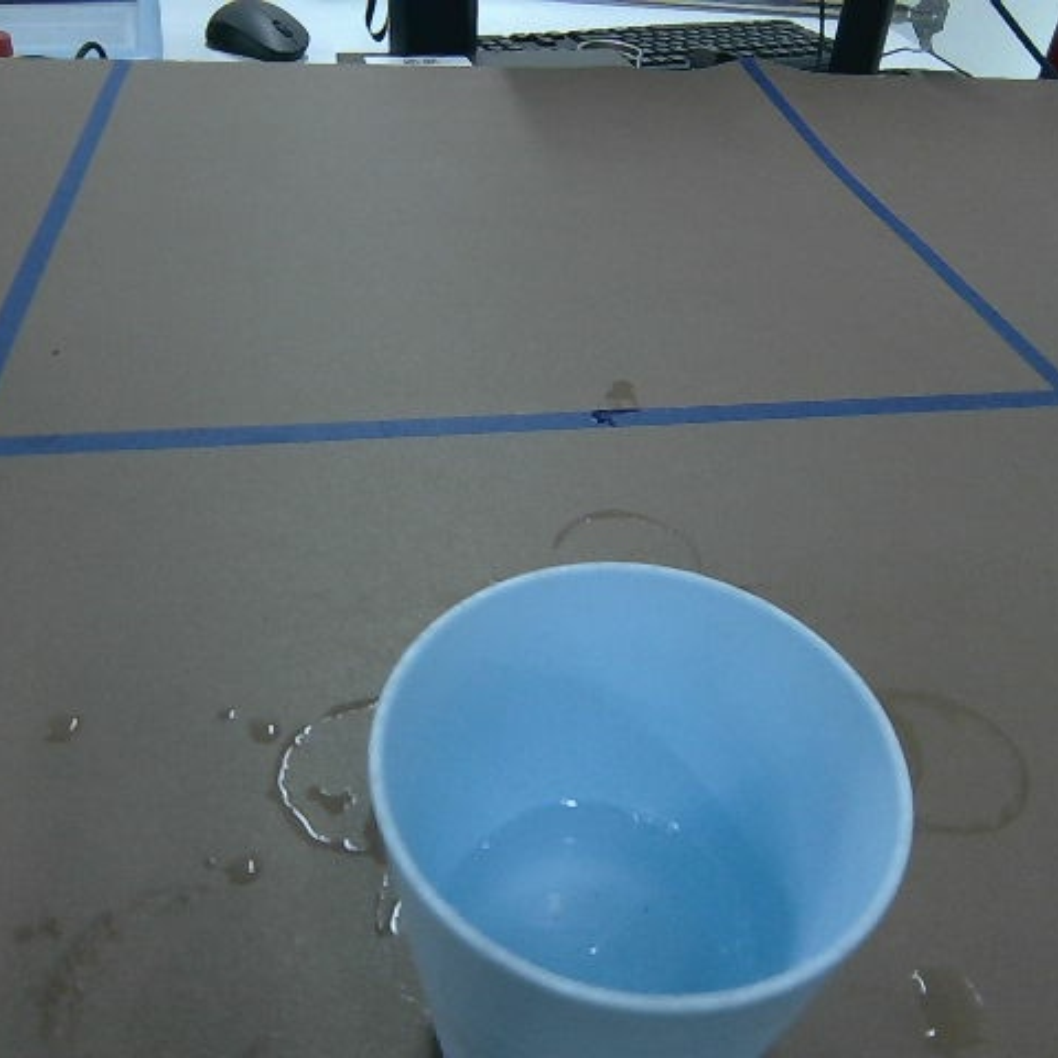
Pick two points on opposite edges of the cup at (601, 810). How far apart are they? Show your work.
True span ≈ 7.3 cm
Edge pixels: (375, 810), (911, 810)
Span in pixels = 911 - 375 = 536 px
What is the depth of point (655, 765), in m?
0.19
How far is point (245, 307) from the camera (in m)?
0.40
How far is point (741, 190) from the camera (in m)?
0.52
